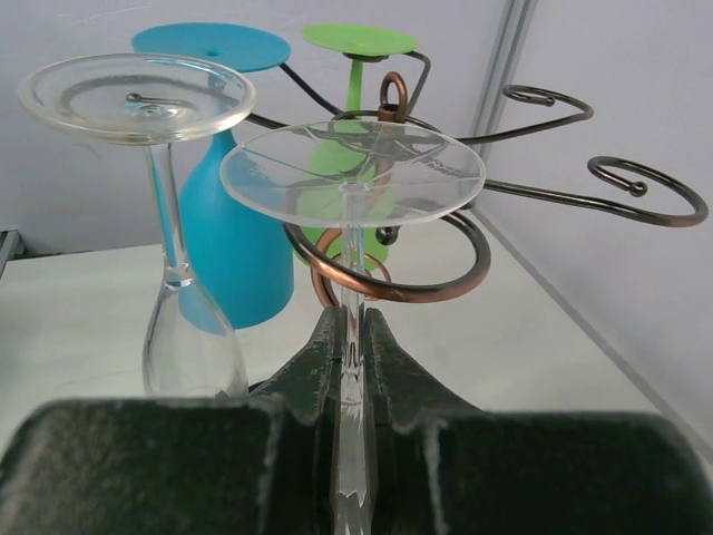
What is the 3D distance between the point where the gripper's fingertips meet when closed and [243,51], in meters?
0.151

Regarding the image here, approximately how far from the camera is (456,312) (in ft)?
1.908

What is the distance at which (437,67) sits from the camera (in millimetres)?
664

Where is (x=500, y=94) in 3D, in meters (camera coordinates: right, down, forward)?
(0.229, -0.281, 0.704)

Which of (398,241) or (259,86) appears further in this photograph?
(398,241)

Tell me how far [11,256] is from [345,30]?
559 millimetres

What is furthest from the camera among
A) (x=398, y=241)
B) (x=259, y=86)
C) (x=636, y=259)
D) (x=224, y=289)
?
(x=398, y=241)

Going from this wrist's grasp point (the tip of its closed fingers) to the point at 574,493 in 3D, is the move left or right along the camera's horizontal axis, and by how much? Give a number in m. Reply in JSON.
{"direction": "right", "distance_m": 0.017}

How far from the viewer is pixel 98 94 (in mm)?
140

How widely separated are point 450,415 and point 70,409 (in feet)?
0.104

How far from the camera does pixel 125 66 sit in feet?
0.508

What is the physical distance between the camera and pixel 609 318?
1.914 feet

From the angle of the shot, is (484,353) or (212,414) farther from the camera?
(484,353)

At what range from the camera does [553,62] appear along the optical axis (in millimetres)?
610

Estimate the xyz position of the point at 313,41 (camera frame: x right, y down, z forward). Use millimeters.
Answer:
(-28, -134, 258)

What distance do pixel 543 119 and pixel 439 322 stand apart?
0.346 m

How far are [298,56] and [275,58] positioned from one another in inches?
16.67

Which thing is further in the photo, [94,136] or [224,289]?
[224,289]

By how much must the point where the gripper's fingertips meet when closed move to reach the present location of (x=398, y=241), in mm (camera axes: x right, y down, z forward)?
(62, -58, 542)

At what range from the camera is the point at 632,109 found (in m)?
0.512

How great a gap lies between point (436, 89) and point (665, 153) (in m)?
0.338

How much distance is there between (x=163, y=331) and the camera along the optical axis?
0.671 feet

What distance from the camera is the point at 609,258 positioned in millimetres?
571

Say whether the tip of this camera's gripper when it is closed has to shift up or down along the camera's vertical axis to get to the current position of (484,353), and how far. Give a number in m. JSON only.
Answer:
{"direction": "down", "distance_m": 0.089}

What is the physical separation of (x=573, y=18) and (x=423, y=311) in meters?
0.436

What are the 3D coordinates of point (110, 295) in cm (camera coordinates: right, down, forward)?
(-30.7, 3.5, 53.1)

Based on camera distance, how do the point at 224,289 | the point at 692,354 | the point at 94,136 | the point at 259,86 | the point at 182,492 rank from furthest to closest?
1. the point at 259,86
2. the point at 692,354
3. the point at 224,289
4. the point at 94,136
5. the point at 182,492
